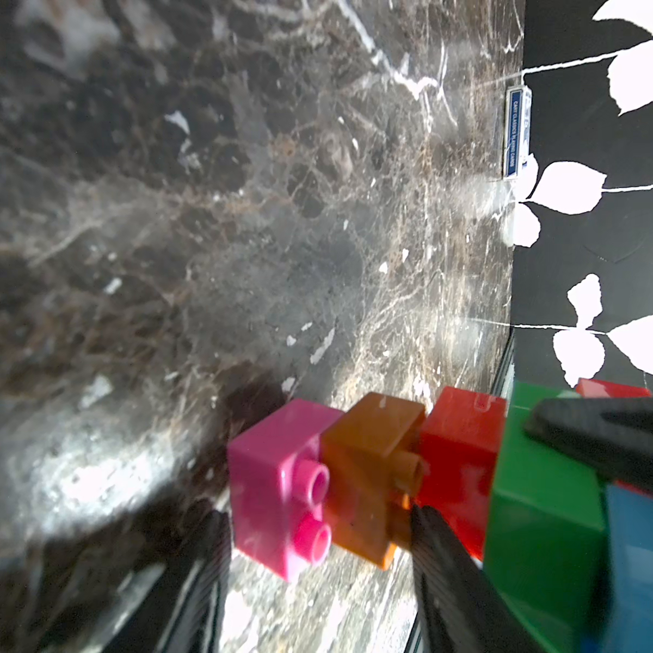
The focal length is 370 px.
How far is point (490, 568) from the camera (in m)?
0.073
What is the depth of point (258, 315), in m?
0.104
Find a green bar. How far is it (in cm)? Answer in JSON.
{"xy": [546, 531], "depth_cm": 6.7}
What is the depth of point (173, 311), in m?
0.081
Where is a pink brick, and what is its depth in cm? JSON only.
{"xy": [277, 472], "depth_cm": 9.0}
